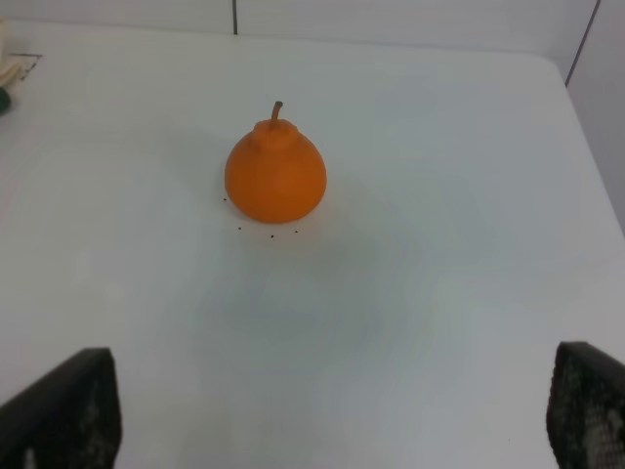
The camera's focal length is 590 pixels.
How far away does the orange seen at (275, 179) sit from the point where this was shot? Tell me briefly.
Somewhere near 429 millimetres.

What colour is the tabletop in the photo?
The tabletop is white.

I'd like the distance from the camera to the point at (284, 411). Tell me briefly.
It's roughly 376 millimetres from the lens.

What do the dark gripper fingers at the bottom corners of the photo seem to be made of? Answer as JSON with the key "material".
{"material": "plastic or rubber"}

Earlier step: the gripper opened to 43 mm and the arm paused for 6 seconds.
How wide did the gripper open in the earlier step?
The gripper opened to 43 mm.

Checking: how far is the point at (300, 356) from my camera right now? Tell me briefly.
Estimated at 403 millimetres.

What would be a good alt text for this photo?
A round orange fruit-like object with a short brown stem sits on a pale table, with dark gripper fingers at the bottom corners.

